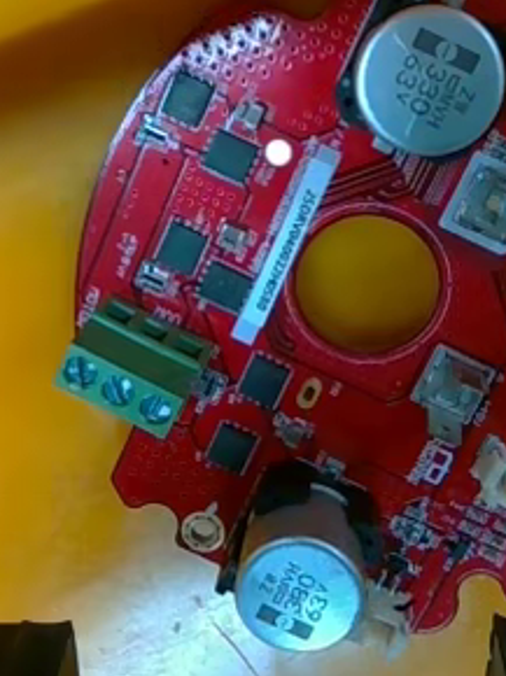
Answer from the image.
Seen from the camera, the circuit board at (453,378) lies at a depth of 12 cm.
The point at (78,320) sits 12 cm from the camera.
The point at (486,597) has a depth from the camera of 15 cm.
